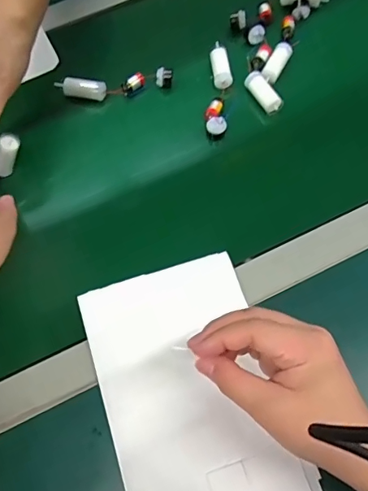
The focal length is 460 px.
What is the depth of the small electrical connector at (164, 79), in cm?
55.9
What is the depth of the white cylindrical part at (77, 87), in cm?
55.7
